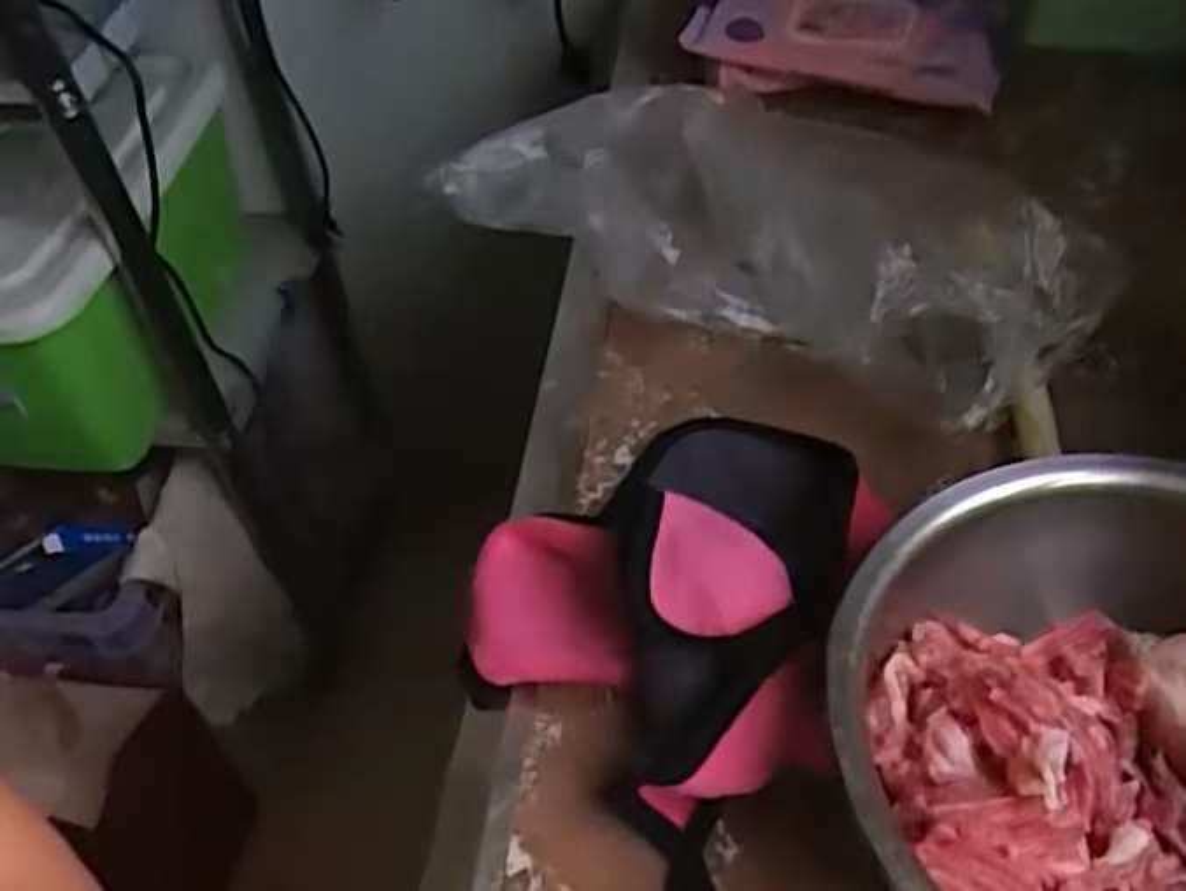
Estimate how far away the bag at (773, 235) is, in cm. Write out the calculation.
Edges: (482, 140), (1067, 361)
Physical size ≈ 34.6 cm
Apparent size = sqrt((1067 - 482)^2 + (361 - 140)^2) = 625 px
Focal length ≈ 1110 px
Depth = focal length * physical size / apparent size = 1110 * 34.6 / 625 = 61.4 cm
